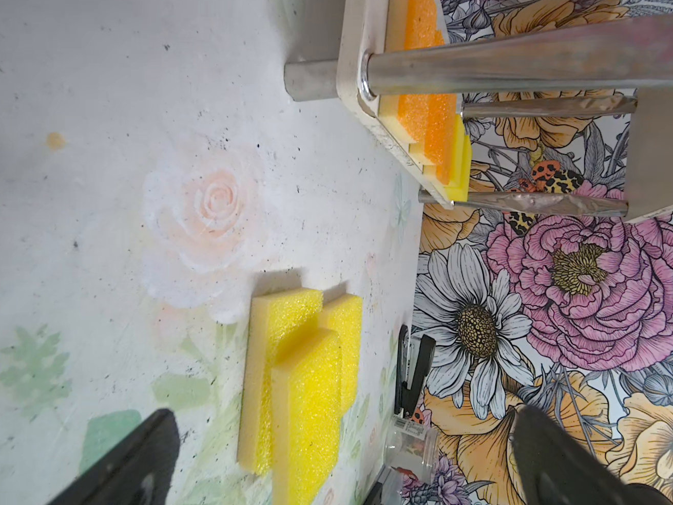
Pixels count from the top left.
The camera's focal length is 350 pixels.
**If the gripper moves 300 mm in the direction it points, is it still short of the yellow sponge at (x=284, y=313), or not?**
no

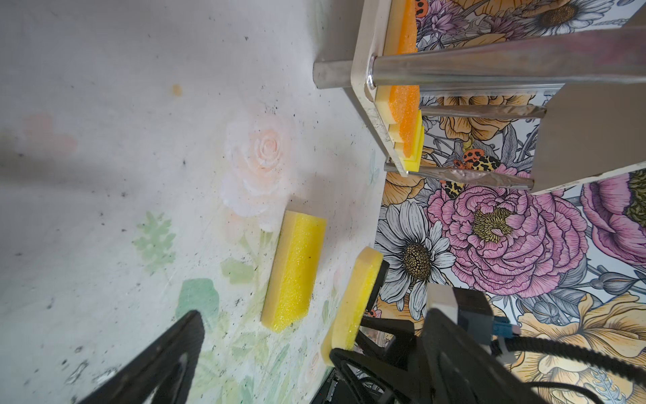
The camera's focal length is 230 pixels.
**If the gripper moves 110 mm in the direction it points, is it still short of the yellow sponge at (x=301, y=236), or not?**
yes

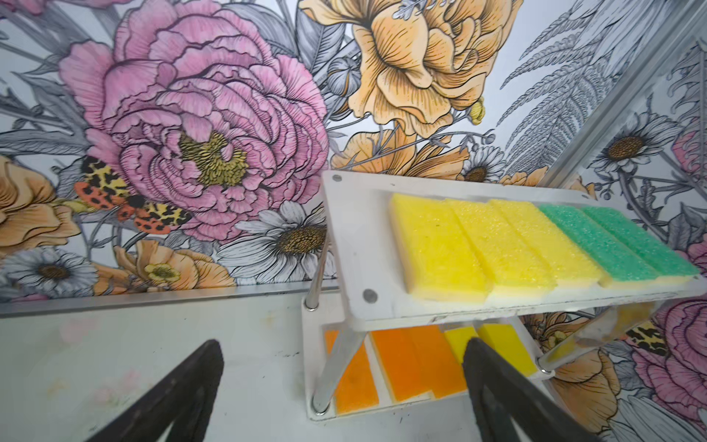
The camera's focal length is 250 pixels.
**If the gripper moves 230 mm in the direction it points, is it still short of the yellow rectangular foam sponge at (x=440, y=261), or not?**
no

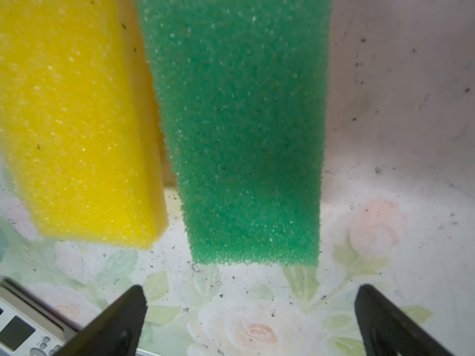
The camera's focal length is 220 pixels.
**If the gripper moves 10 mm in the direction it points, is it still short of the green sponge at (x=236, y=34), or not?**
yes

